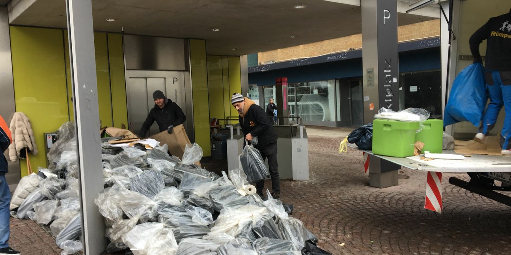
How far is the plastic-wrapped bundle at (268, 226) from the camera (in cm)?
409.0
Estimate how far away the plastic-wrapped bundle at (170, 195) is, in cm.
458.2
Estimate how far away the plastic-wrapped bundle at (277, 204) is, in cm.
464.8
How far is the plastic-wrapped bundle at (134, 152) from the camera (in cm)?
637.1
